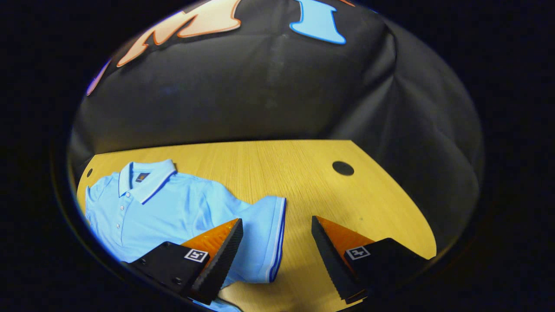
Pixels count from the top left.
How far does the spot at pixel (x=223, y=206) sit from the spot at pixel (x=367, y=221)?
A. 1137 millimetres
B. 238 millimetres
C. 520 millimetres
D. 2482 millimetres
B.
How far does the camera sit from the spot at pixel (x=367, y=167)?
A. 313 millimetres
B. 191 millimetres
C. 117 millimetres
D. 71 millimetres
A.
How far from the spot at pixel (x=367, y=167) is the spot at pixel (x=344, y=196)?
A. 232 millimetres
B. 152 millimetres
B.
For this image, determine the depth of the spot at pixel (x=328, y=226).
A. 524 millimetres
B. 1138 millimetres
C. 241 millimetres
D. 111 millimetres
D.
Tell me the distance from the camera to the spot at pixel (x=338, y=161).
A. 325 millimetres
B. 496 millimetres
A.
What's the depth of the spot at pixel (x=344, y=196) in this frame?
A. 46 millimetres
B. 226 millimetres
C. 79 millimetres
D. 133 millimetres
B.
How far off is the spot at pixel (x=305, y=174) from whoever took this picture?
A. 583 millimetres
B. 1254 millimetres
C. 272 millimetres
D. 126 millimetres
C.
Tell me the distance from the camera to the spot at pixel (x=367, y=221).
A. 177 millimetres
B. 85 millimetres
A.
